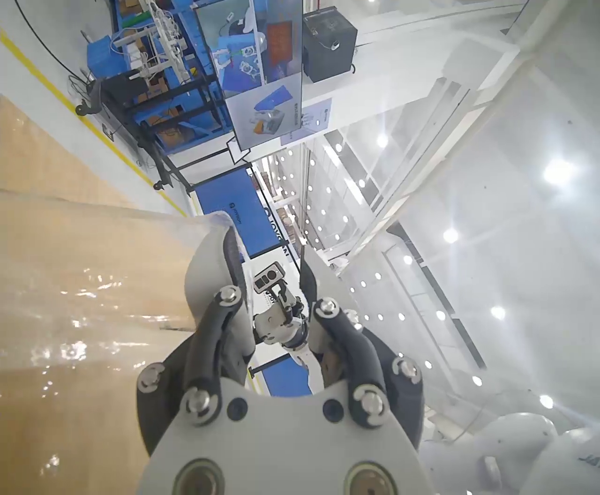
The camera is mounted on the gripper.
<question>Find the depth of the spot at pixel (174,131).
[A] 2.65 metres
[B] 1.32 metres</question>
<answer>[A]</answer>
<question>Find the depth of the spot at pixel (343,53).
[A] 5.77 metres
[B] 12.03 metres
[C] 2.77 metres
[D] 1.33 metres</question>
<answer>[C]</answer>
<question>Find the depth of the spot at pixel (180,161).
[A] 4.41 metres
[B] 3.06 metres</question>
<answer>[B]</answer>
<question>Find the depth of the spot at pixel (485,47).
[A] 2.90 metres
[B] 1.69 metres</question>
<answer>[A]</answer>
